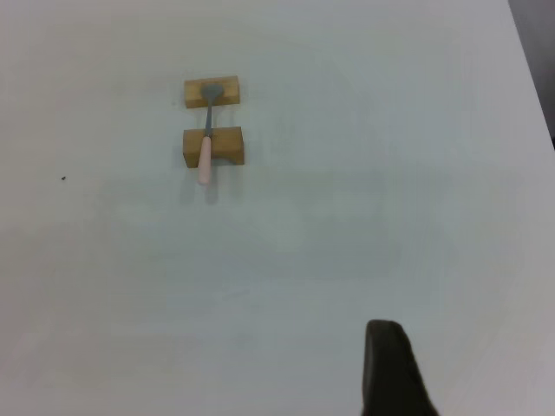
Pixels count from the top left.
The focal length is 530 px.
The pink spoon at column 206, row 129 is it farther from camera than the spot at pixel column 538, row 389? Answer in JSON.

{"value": true}

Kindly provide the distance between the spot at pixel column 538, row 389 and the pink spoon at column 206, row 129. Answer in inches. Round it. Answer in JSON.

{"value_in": 15}

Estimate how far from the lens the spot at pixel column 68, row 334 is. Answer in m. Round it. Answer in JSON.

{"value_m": 0.48}

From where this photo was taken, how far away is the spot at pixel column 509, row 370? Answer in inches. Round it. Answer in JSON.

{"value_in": 18}

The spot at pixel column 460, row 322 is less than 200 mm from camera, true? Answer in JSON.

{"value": false}

